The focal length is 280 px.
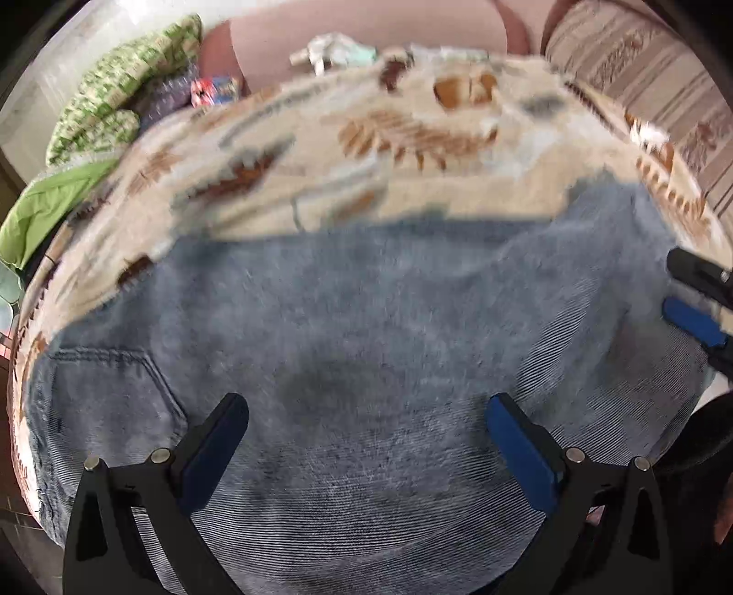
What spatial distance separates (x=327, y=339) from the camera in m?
0.134

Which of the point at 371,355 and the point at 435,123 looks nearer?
the point at 371,355

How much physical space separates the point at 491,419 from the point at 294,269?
12.2 centimetres

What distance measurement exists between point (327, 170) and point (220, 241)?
0.105 metres

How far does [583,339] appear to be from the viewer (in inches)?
4.36

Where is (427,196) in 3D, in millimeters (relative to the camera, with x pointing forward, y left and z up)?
(183, -44, 84)

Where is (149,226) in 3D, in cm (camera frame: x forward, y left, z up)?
(22.4, 23.0, 9.4)

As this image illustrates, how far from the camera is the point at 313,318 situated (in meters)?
0.139

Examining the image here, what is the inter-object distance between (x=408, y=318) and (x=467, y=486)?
8.3 cm

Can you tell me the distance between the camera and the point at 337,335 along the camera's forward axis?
13.5 cm

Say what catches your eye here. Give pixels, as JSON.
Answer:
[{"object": "green-and-white patterned quilt", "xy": [119, 105]}]

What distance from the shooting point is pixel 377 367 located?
126mm

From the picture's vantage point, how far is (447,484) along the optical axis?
0.322 ft

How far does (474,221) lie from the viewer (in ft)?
0.510

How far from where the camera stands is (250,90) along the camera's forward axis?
15.75 inches

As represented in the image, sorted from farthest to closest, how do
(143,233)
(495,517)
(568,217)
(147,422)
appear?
(143,233) > (568,217) > (147,422) > (495,517)

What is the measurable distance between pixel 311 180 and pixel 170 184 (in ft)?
0.689

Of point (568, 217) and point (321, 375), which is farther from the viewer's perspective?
point (568, 217)
